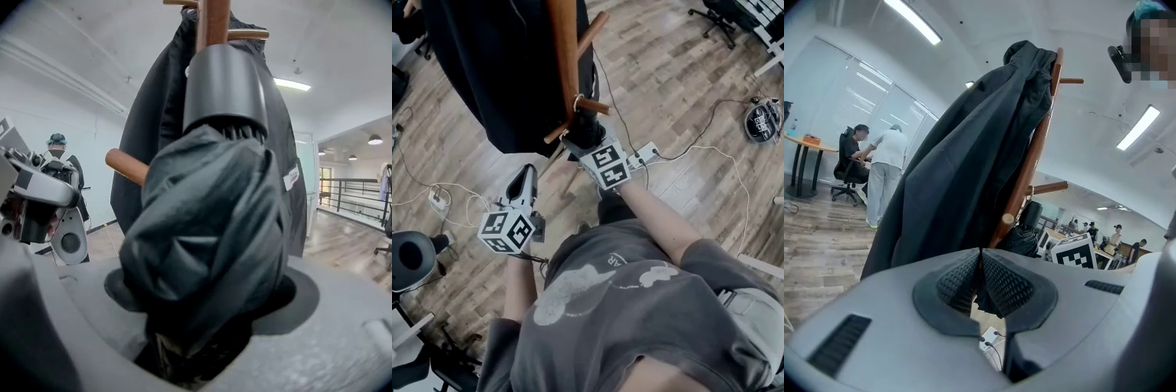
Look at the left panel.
Operator: how far away is the spot at pixel (295, 239) from the camera in this shot
Use metres.
Robot: 0.11 m
Operator: Figure out whether the bundled fabric @ (211, 230) or the spot at pixel (117, 130) is nearer the camera.
Robot: the bundled fabric @ (211, 230)
Operator: What is the depth value of the spot at pixel (109, 220) (metres)?
Robot: 2.53 m
Operator: For this image, determine the depth of the spot at pixel (115, 282). Use metres.
Robot: 0.05 m
Operator: Taking depth into account, what's the distance between the bundled fabric @ (211, 230) and the spot at pixel (101, 183) (metres)?
Robot: 3.24 m
